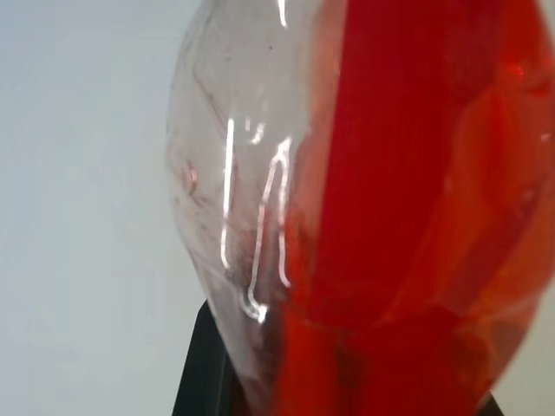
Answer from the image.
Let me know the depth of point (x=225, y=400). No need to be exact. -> 0.06 metres.
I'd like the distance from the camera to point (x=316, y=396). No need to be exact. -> 0.06 metres.
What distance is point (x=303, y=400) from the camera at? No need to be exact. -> 0.06 metres.
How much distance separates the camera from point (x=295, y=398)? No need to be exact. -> 0.06 metres.
